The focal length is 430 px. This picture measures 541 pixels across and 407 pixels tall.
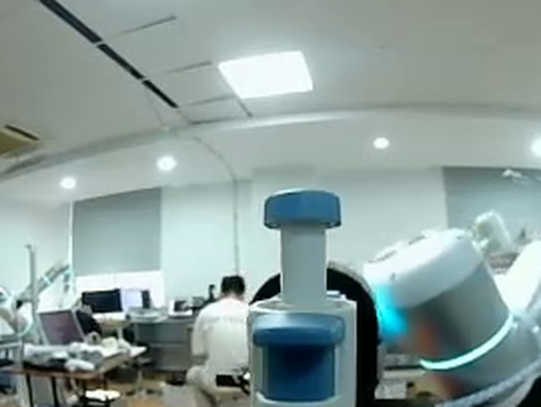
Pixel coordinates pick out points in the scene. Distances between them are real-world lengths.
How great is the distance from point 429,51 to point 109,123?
2781 mm

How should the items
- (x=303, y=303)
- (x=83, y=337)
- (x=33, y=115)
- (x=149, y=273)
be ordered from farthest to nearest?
1. (x=149, y=273)
2. (x=33, y=115)
3. (x=83, y=337)
4. (x=303, y=303)

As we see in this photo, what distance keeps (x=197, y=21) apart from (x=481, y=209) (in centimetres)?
413.5

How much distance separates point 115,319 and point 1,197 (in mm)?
2304

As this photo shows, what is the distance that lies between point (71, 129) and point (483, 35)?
11.448ft

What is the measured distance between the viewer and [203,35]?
2.580 meters

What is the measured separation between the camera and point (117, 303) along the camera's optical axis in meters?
5.486

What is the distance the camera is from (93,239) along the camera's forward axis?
232.76 inches

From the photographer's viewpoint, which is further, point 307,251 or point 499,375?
point 499,375

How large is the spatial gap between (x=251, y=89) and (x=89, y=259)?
3.992 meters

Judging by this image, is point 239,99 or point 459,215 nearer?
point 239,99

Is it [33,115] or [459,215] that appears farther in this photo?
[459,215]

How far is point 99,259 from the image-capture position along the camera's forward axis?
5.830m

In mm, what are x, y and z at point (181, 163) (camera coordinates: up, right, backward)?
(486, -1018, -4843)

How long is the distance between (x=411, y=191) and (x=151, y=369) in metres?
3.994

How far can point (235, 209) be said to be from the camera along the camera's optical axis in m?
5.617

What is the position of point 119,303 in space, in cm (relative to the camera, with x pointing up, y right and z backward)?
(-129.2, -209.5, -548.2)

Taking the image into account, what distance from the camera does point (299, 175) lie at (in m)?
5.371

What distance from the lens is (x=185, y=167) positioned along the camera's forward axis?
5.019 m

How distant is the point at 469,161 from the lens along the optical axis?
15.723ft

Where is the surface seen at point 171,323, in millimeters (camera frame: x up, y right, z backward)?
(-1475, -1268, -5122)

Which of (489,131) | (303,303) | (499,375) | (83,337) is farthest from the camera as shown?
(489,131)

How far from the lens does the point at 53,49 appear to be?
2430 mm
